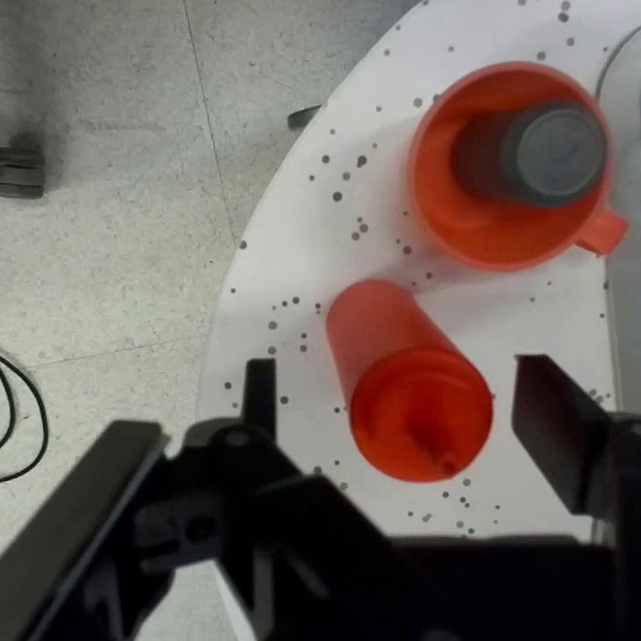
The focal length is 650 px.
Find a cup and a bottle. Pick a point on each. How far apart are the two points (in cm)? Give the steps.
Cup: pixel (499, 239), depth ≈ 18.9 cm
Bottle: pixel (370, 325), depth ≈ 17.3 cm
Gap across the image ≈ 4.6 cm
Depth gap = 18.9 - 17.3 = 1.6 cm
Total distance = sqrt(gap across the image^2 + depth gap^2) = sqrt(4.6^2 + 1.6^2) = 4.9 cm
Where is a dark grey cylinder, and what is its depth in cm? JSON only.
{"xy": [556, 152], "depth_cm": 16.6}
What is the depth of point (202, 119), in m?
0.754
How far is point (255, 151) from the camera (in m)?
0.764
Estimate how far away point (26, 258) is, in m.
0.793
